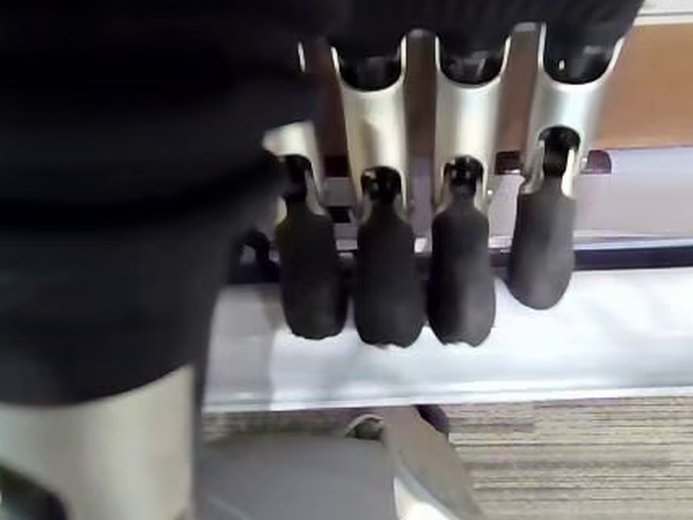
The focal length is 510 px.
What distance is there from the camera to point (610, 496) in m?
0.579

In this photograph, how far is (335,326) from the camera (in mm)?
118

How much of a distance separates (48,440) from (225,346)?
59 mm

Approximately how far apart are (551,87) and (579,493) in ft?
2.005

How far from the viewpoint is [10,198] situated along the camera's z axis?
54mm

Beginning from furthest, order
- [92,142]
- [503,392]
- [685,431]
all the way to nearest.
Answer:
[685,431] → [503,392] → [92,142]

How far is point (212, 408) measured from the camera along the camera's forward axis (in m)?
0.129

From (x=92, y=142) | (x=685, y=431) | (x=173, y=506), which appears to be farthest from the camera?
(x=685, y=431)

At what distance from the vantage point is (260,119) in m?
0.062

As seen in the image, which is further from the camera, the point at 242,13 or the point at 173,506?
the point at 173,506

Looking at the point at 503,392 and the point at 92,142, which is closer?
the point at 92,142

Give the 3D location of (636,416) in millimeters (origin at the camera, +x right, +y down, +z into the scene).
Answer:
(337, 182, 577)

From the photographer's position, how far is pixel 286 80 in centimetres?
6.4

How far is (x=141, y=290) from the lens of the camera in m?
0.061

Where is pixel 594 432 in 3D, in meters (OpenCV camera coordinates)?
(0.287, 0.200, 0.580)

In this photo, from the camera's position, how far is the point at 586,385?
0.400 feet

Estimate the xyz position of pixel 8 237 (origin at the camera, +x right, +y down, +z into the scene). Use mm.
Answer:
(-34, -2, 55)

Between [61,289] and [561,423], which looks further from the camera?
[561,423]

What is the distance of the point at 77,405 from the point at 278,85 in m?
0.046

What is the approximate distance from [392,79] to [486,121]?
0.074 ft

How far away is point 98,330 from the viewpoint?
0.062 meters
